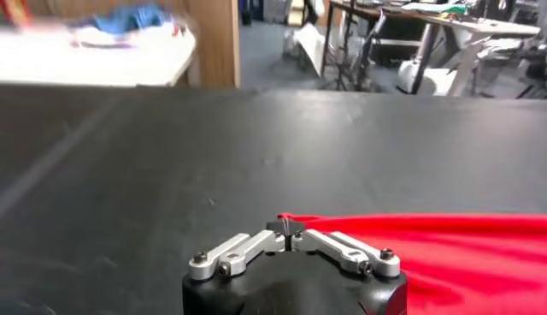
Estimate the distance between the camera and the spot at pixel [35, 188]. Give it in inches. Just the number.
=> 10.6
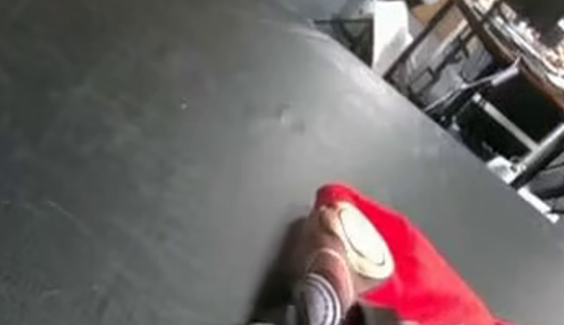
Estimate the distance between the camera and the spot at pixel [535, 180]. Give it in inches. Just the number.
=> 119.0
